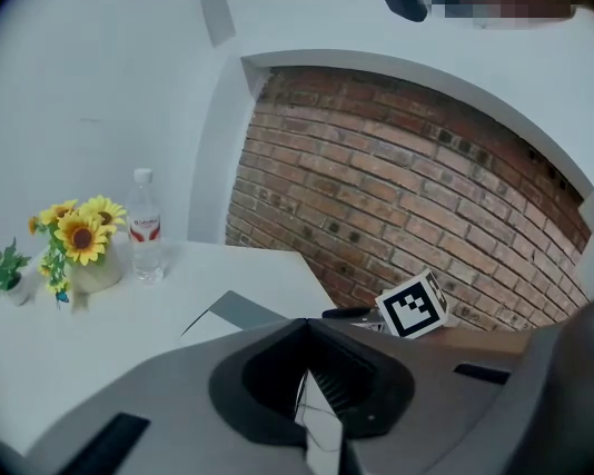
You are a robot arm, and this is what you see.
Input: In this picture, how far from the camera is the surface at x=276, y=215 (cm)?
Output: 66.9 centimeters
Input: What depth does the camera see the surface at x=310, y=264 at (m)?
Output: 0.640 meters
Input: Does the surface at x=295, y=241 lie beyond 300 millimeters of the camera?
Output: yep
